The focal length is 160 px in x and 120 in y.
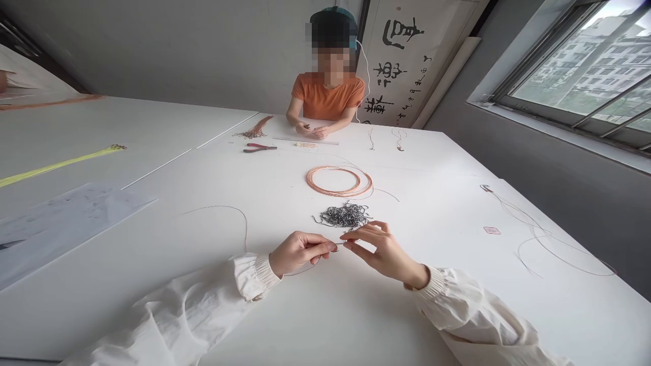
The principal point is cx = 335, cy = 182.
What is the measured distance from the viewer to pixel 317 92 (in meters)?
0.850

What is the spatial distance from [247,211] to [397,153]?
2.210ft

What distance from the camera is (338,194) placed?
0.478 meters

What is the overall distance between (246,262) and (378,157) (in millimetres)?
625

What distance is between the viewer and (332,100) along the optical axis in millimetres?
868

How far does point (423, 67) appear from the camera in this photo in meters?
1.289

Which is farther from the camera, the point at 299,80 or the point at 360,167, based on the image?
the point at 299,80

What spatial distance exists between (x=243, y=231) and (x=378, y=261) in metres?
0.298

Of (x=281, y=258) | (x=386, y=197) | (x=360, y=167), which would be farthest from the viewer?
(x=360, y=167)

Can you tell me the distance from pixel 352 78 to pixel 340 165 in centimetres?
63.8

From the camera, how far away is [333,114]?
0.953 metres

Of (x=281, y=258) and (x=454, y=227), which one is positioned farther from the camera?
(x=454, y=227)

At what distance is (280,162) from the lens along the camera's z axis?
1.941 ft

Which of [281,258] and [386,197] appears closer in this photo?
[281,258]

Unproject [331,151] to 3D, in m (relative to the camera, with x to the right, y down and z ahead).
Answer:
(-0.018, -0.177, 0.690)

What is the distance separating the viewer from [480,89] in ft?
3.534

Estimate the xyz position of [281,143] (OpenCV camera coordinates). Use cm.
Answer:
(-23.6, -22.9, 70.3)

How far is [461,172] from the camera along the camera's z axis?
0.669 metres

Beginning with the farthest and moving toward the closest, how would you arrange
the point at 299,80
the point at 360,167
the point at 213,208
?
the point at 299,80 → the point at 360,167 → the point at 213,208

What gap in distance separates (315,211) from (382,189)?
236mm

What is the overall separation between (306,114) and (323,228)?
954 mm

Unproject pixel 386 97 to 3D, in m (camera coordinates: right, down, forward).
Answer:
(0.497, -1.111, 1.576)

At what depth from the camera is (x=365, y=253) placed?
268 mm
